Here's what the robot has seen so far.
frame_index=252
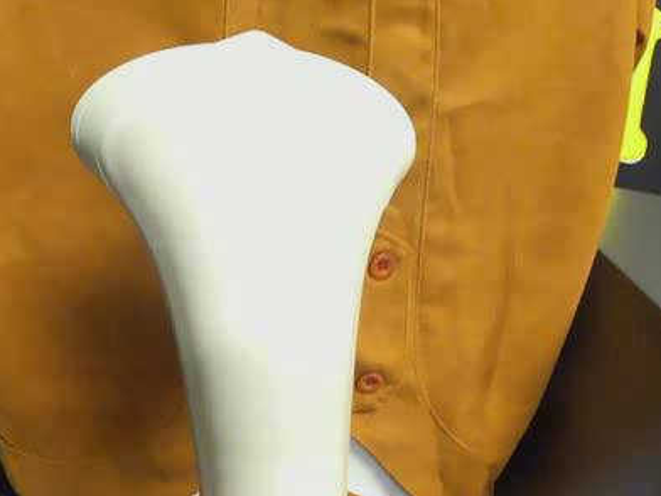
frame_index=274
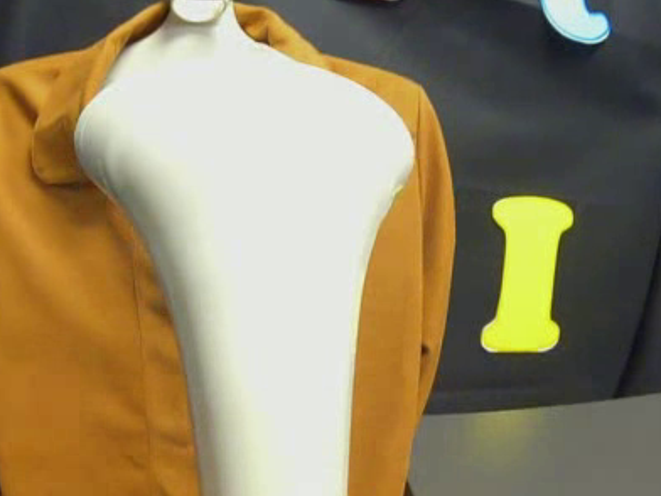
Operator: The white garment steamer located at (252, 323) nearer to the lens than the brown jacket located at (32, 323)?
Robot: yep
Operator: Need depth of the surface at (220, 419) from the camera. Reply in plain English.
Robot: 10.6 centimetres or so.
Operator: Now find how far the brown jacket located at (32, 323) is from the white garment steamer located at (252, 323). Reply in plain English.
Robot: Roughly 33.9 centimetres in a straight line.
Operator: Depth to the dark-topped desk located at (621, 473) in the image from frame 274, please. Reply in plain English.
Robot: Roughly 42.1 centimetres from the viewpoint.
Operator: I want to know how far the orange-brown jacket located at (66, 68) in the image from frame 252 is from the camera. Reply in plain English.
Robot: I'd estimate 21.2 centimetres.
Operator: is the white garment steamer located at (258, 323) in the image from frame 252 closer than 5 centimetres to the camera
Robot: nope
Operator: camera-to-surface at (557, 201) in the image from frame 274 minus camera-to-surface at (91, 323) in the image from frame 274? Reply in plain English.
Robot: 53.8 centimetres more distance.
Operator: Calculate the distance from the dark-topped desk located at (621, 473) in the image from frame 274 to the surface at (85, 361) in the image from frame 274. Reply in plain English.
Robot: Roughly 48.3 centimetres.
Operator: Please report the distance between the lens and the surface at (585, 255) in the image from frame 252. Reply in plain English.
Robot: Depth: 28.6 centimetres.
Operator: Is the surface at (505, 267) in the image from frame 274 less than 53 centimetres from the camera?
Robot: nope
